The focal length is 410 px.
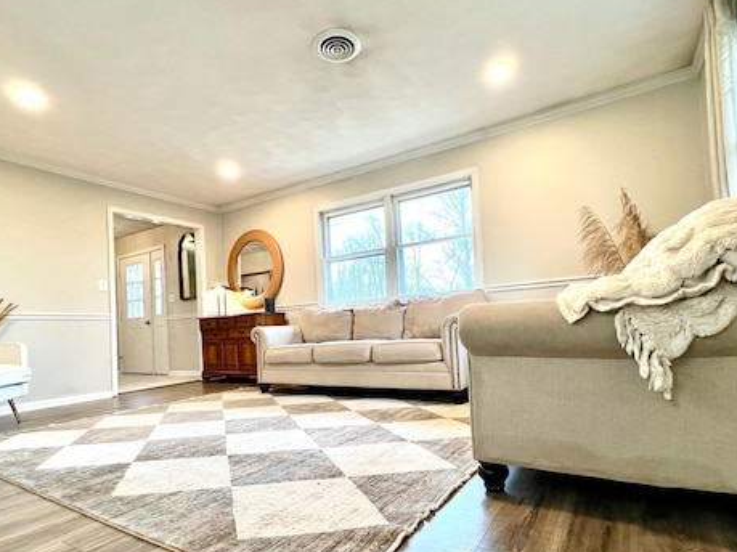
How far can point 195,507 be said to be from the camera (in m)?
1.27

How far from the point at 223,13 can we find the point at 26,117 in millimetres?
2038

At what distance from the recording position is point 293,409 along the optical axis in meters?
2.85

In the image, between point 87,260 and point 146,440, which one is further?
point 87,260

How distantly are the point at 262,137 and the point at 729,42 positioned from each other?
319 cm

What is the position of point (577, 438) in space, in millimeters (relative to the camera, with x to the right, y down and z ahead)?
(632, 498, 1188)

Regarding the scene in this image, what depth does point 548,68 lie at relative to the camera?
298cm

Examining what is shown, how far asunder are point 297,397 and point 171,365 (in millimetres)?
3290

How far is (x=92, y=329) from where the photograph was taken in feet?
13.7

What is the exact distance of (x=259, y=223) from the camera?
5.27m

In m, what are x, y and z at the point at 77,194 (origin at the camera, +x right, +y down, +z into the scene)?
(-2.96, -0.79, 4.28)

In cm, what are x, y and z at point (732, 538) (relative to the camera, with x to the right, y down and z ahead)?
(93, 67, 97)

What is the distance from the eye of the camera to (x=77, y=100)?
304cm

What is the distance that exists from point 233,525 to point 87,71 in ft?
9.52

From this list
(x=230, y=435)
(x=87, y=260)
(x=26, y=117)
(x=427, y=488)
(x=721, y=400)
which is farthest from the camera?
(x=87, y=260)

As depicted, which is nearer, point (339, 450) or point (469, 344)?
point (469, 344)

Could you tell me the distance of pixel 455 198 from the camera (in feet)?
13.4

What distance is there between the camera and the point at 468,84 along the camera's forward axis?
3.13 m

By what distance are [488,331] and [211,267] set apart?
4.83 metres

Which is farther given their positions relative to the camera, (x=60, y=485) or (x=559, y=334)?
(x=60, y=485)

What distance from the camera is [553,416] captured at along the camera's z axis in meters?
1.23

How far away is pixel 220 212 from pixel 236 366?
222cm

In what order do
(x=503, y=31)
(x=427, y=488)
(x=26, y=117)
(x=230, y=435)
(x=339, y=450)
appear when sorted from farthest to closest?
1. (x=26, y=117)
2. (x=503, y=31)
3. (x=230, y=435)
4. (x=339, y=450)
5. (x=427, y=488)
